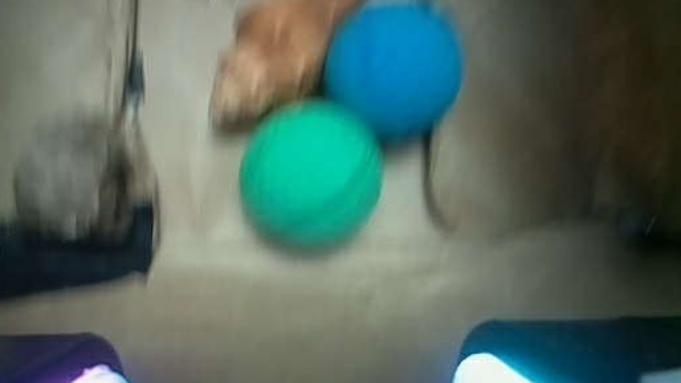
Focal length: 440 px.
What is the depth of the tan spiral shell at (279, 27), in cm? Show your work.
True span ≈ 2.6 cm
Edge pixels: (246, 8), (325, 55)
Span in the image = √((325 - 246)² + (55 - 8)²) = 92 px
Depth = focal length × true span / span in the image = 440 × 2.6 / 92 = 12.4 cm
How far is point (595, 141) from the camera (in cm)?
14.3
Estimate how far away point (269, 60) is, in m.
0.12
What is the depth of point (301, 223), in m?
0.11
